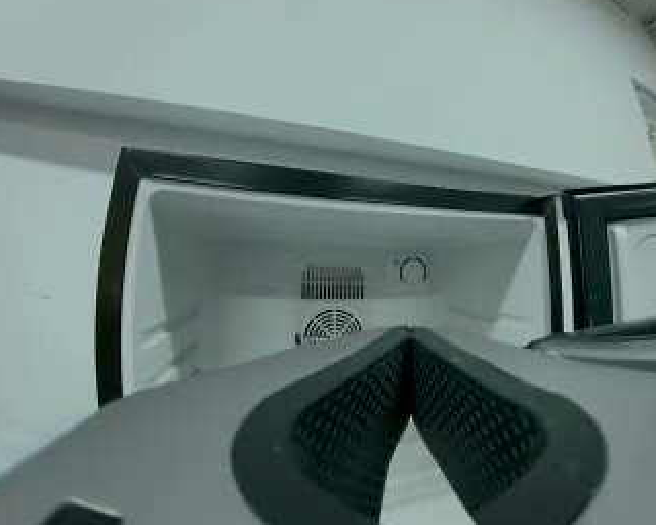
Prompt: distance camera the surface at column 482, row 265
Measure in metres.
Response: 0.365 m

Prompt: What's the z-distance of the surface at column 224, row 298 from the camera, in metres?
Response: 0.430 m

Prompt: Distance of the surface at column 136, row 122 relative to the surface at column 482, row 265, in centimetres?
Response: 86.8 cm

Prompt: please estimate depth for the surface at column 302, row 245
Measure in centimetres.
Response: 44.2 cm

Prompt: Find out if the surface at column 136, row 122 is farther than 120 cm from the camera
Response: no

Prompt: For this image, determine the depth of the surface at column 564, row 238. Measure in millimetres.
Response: 247 mm

